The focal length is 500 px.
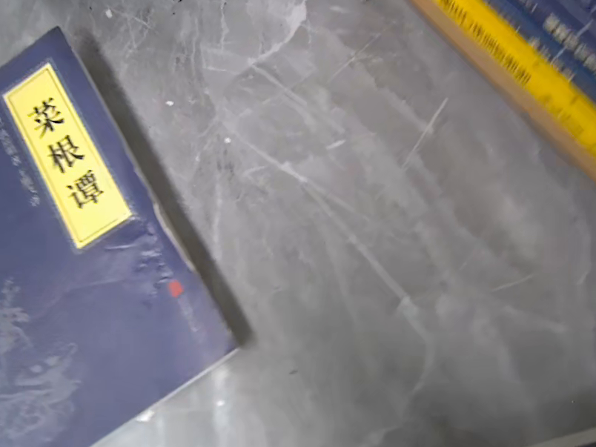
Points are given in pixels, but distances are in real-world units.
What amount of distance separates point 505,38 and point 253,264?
6.18 inches

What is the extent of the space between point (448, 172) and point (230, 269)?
0.128 m

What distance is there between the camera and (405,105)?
0.961ft

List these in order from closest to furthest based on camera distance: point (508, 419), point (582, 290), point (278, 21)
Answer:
point (508, 419) → point (582, 290) → point (278, 21)

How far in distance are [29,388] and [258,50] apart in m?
0.209

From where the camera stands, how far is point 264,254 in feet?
0.848

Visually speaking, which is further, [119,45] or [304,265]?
[119,45]

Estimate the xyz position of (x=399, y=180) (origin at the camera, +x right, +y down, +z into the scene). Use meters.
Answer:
(0.053, -0.022, 0.279)

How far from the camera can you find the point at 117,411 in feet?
0.716

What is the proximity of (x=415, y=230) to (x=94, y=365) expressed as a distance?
0.172 meters

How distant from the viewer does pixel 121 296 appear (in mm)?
230

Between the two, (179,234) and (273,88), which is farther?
(273,88)

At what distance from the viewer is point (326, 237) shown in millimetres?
265

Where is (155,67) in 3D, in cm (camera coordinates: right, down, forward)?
(-8.4, -8.5, 28.4)

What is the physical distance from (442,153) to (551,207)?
0.201ft

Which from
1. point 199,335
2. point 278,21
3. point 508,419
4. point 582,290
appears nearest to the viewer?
point 199,335

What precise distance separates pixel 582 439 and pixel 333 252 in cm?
13.2

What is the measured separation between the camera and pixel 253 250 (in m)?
0.258

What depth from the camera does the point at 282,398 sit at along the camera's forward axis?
0.784 ft

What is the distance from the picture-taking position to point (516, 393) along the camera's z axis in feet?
0.834

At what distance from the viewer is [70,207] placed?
0.783ft

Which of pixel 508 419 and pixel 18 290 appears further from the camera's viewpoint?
pixel 508 419

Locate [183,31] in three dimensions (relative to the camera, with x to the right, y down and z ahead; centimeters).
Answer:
(-6.9, -10.8, 29.3)
